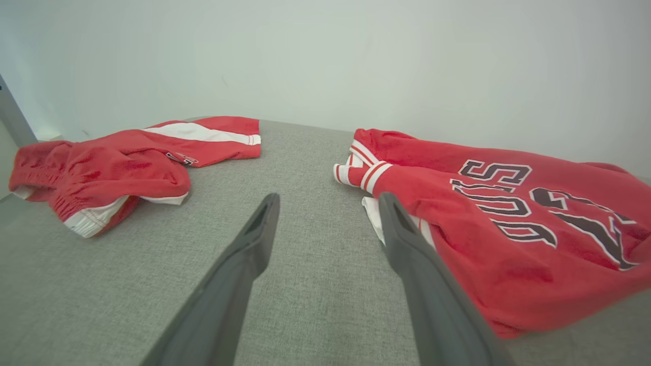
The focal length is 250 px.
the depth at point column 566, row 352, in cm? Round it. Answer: 16 cm
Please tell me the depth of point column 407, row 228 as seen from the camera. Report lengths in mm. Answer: 89 mm
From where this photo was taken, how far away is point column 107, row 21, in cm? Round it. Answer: 53 cm
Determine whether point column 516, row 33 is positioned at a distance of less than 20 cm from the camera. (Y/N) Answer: N
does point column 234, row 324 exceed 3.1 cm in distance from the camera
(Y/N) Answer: Y
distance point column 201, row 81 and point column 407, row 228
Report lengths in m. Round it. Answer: 0.66 m
